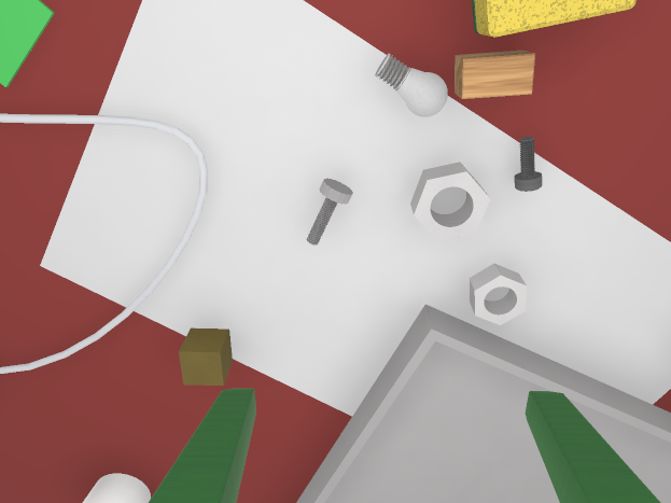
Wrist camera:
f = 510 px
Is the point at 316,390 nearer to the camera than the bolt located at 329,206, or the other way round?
I'd say the bolt located at 329,206.
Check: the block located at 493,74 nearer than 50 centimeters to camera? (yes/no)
yes
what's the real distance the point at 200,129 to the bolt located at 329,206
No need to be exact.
Roughly 9 centimeters in a straight line.
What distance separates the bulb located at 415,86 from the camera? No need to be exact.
27 centimeters.
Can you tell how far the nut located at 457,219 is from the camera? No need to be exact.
31 centimeters from the camera.
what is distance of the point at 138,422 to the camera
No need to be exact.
It's roughly 40 centimeters from the lens.
